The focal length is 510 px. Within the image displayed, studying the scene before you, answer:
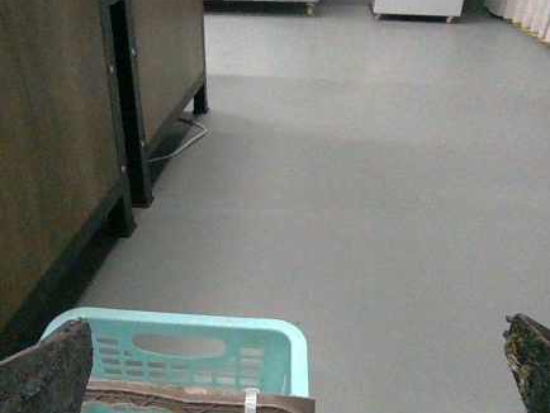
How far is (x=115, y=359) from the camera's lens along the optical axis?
578 mm

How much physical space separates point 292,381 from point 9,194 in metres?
0.402

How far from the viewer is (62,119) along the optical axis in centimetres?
73.8

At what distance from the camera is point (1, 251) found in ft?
1.903

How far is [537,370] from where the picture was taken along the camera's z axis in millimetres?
91

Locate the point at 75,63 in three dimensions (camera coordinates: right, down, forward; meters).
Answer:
(-0.310, -0.221, 0.772)

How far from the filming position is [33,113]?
25.51 inches

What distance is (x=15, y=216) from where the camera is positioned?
60.9 cm

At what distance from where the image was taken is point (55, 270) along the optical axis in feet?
2.381

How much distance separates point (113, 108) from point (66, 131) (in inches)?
7.94

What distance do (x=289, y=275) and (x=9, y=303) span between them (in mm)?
469

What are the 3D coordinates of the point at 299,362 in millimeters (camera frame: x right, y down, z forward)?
(25, 158, 506)

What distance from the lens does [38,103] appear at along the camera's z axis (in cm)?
66.3

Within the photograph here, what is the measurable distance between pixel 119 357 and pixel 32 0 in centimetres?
46.6

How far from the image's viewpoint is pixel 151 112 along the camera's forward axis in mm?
1157

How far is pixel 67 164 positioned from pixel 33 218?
0.426 ft

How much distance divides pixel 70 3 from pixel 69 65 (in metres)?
0.091

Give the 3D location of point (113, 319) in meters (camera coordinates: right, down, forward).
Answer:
(-0.183, 0.128, 0.558)
